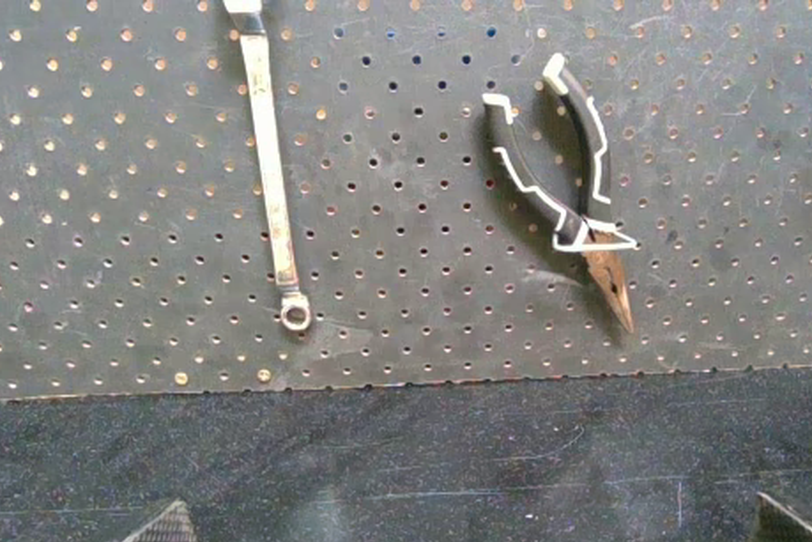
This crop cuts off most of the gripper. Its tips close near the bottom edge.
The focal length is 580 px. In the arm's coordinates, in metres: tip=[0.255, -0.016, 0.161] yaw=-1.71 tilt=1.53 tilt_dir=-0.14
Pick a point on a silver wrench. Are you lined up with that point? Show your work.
Silver wrench: at (271, 160)
Where the gripper would land if lowered straight down: below the image
Offset right in the image ≈ -0.116 m
Offset up in the image ≈ 0.239 m
Image right, in the arm's axes = (cos(yaw), sin(yaw)) = (cos(-1.71), sin(-1.71)) = (-0.139, -0.990)
Image up, in the arm's axes = (-sin(yaw), cos(yaw)) = (0.990, -0.139)
Move = offset right · image right + offset up · image up = -0.116 · (-0.139, -0.990) + 0.239 · (0.990, -0.139) = (0.253, 0.082) m
Target = tip + move = (0.255, -0.016) + (0.253, 0.082) = (0.508, 0.066) m
Distance to move = √(0.253² + 0.082²) = 0.266 m
Lined up (within 0.02 m)? 0.266 ≥ 0.02, so no
